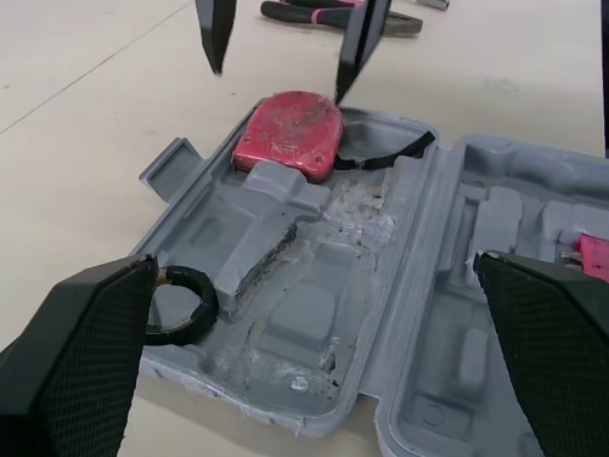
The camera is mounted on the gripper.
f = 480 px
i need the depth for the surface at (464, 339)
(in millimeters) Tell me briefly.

The surface at (464, 339) sits 202 millimeters from the camera.

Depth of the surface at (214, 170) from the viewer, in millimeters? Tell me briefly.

The surface at (214, 170) is at a depth of 274 millimeters.

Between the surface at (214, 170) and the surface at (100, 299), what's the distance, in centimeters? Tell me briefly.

From the surface at (214, 170) to the surface at (100, 299) it is 20.9 centimeters.

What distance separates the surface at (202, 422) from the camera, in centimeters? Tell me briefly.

The z-distance from the camera to the surface at (202, 422) is 19.0 centimeters.

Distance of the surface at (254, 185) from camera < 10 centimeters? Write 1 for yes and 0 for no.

0

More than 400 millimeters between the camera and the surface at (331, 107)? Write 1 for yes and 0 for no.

0

